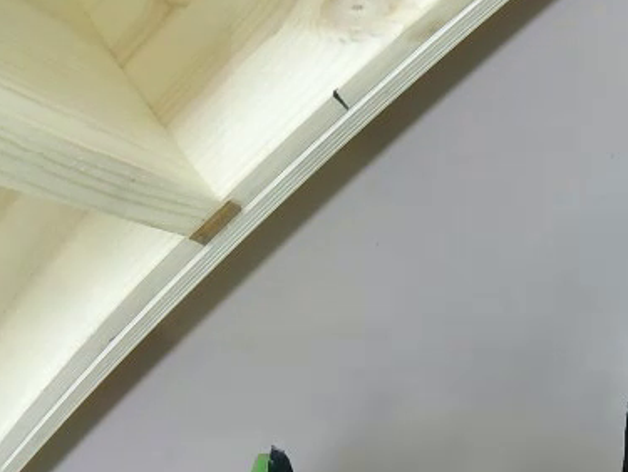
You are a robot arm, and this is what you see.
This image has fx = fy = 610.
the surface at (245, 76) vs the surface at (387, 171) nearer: surface at (245, 76)
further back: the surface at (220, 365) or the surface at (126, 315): surface at (220, 365)
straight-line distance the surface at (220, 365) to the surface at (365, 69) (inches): 5.9
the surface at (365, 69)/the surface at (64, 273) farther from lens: surface at (64, 273)
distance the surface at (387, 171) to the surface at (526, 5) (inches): 3.9
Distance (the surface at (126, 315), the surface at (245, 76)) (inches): 3.9
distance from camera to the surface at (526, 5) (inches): 9.7
